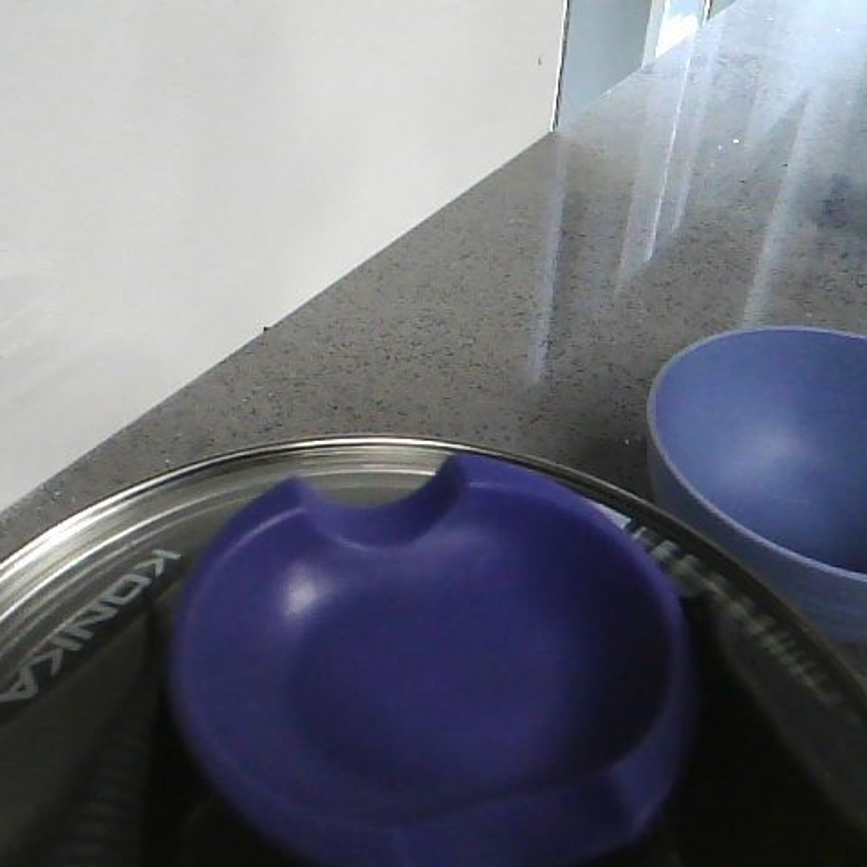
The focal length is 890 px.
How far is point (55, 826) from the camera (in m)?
0.07
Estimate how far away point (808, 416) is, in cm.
41.2
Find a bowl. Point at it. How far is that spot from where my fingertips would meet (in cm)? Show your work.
Where the fingertips would meet: pixel (438, 650), depth ≈ 11.6 cm
Bowl: pixel (443, 676), depth ≈ 10.7 cm
Ahead = object depth - fingertip depth = 10.7 - 11.6 = -0.9 cm
Right of the fingertips ≈ 0.1 cm
Down from the fingertips ≈ 0.0 cm
Distance = sqrt(ahead^2 + right^2 + down^2) = sqrt((-0.9)^2 + 0.1^2 + 0.0^2) = 0.9 cm
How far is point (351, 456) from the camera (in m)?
0.20
